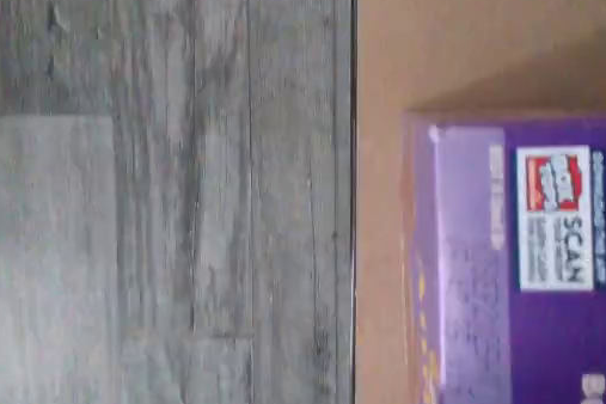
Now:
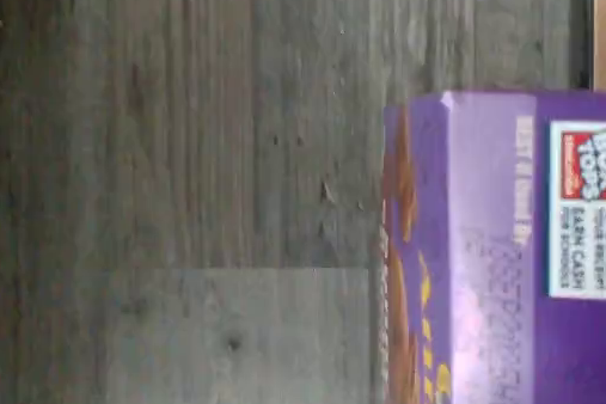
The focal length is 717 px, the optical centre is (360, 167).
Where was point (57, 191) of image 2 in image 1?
out of view
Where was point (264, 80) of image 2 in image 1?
out of view
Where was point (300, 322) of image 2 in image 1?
[29, 182]
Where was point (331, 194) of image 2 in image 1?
[62, 19]
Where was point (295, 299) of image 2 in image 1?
[22, 153]
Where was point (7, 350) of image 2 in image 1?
out of view
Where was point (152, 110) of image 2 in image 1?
out of view
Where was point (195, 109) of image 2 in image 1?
out of view
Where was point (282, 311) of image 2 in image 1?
[6, 168]
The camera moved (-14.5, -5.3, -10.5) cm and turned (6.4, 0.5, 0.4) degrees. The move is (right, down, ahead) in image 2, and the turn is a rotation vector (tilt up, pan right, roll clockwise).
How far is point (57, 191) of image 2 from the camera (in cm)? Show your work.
Match in image 1: out of view, so can't triangulate
Depth by eye ≈ 50.9 cm
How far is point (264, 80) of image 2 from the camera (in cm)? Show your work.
Match in image 1: out of view, so can't triangulate
Depth by eye ≈ 50.7 cm
